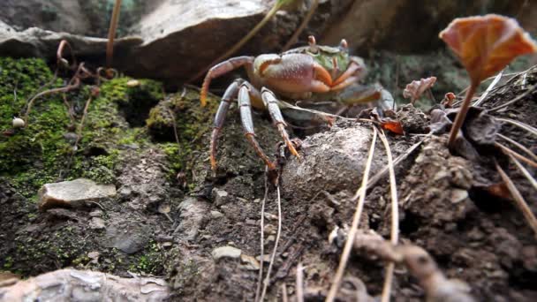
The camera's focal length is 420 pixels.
Give me the longest visible dimension of the small stone at (73, 193). Use m.
=> 0.029 m.
How long would a straight line from the gray rock at (331, 162) to the small stone at (73, 193) be (m)?
=> 0.097 m.
What distance separates the crab at (288, 84) from the dry grass blade at (386, 169) (m)?
=> 0.085 m.
Tell me how far into the scene the small stone at (73, 193) sits, measured from the camera. Use m.
=> 0.159 m.
